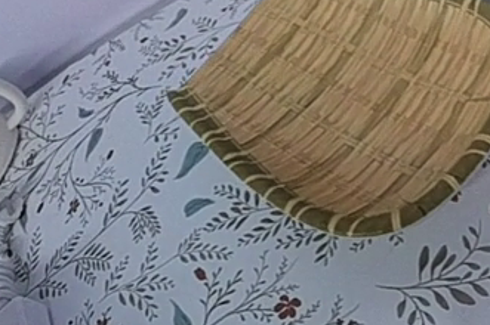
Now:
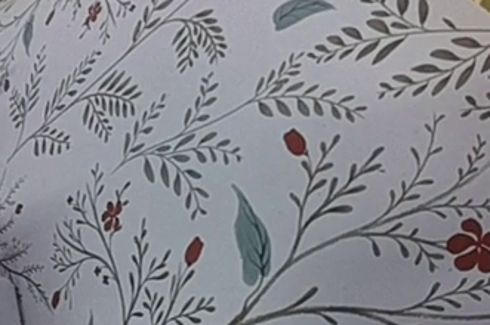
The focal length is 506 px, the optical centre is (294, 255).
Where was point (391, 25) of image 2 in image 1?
[242, 209]
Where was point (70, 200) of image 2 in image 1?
[71, 322]
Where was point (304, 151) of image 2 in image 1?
[204, 277]
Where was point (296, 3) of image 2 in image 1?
[195, 201]
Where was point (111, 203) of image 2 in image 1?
[100, 320]
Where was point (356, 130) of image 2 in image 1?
[228, 264]
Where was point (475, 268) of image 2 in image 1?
[288, 316]
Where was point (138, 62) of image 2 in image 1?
[108, 238]
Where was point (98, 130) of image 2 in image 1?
[86, 279]
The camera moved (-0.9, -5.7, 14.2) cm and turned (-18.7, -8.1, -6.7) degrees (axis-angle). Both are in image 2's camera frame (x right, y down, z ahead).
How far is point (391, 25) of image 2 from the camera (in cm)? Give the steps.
In image 1: (242, 209)
Lens distortion: too large to triangulate
Depth ≈ 14.0 cm
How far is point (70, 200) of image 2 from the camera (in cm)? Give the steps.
In image 1: (71, 322)
Lens distortion: too large to triangulate
Depth ≈ 20.8 cm
